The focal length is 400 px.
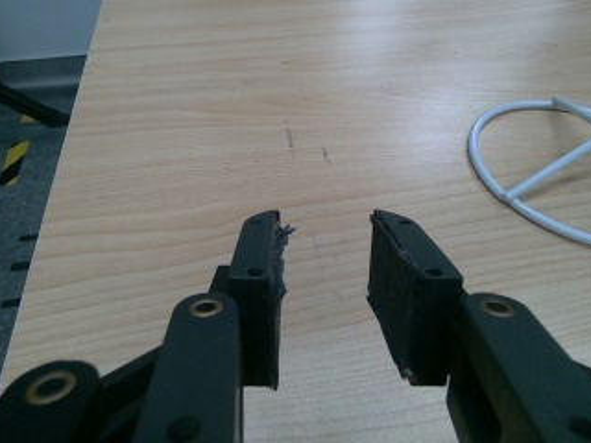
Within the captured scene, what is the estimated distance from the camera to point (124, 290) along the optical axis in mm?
196

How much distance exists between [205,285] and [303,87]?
7.28 inches

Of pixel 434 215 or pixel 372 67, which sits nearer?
pixel 434 215

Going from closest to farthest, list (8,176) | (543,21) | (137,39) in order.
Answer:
(137,39), (543,21), (8,176)

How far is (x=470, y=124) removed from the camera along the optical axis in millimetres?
289

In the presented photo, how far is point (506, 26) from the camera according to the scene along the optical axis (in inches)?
15.40

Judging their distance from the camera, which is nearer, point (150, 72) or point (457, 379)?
point (457, 379)

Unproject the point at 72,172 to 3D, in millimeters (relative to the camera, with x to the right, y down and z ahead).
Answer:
(-140, -31, 248)

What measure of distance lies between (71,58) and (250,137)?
1.454 meters

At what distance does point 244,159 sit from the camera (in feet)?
0.850

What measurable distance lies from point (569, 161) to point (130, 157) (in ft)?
0.897

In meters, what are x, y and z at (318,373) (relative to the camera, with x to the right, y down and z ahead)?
(0.010, 0.066, 0.173)

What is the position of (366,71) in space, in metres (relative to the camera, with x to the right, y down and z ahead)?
(0.058, -0.124, 0.331)

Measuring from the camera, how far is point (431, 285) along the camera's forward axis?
0.244 feet

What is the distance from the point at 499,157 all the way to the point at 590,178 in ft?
0.181

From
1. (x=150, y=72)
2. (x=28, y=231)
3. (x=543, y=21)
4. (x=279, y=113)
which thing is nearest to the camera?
(x=279, y=113)

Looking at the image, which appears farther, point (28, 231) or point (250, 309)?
point (28, 231)

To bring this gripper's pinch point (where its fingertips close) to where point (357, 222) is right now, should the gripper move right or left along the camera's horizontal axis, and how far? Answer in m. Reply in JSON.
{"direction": "right", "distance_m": 0.028}

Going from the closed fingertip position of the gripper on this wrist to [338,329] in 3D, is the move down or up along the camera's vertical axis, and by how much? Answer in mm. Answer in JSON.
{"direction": "down", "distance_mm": 43}

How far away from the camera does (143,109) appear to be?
0.291 meters

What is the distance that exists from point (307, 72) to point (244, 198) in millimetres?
146

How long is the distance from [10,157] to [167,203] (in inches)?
55.65

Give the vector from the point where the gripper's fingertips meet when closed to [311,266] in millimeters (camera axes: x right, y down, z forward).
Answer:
(2, 16, 95)

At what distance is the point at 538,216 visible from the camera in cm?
22.8

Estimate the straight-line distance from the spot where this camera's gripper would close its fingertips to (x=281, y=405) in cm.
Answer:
8.6

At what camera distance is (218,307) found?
0.237 ft

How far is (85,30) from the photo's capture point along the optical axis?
1.345 m
